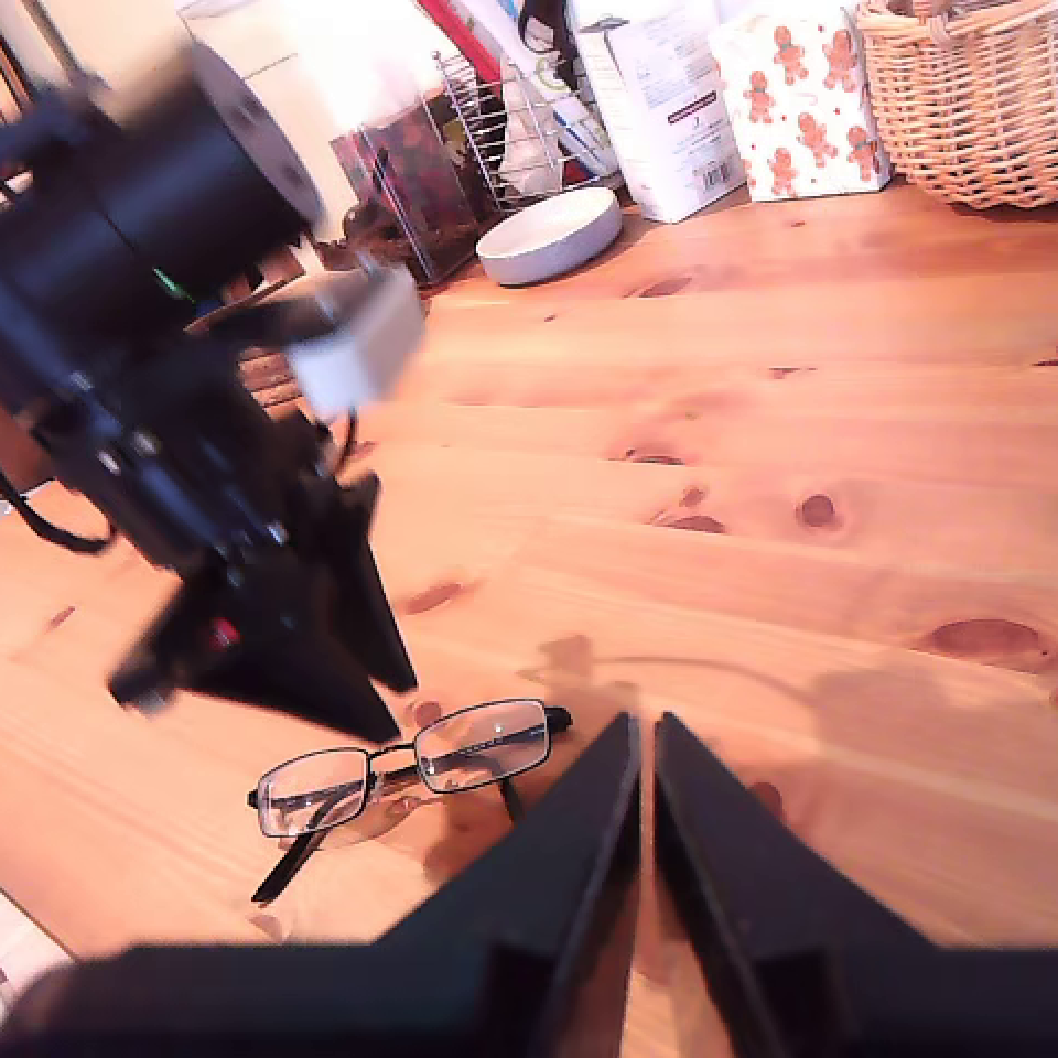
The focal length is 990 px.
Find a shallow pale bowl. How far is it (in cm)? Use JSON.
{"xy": [552, 232], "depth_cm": 87.3}
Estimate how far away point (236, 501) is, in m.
0.30
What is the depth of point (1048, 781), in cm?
29.1
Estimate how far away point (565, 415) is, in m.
0.61
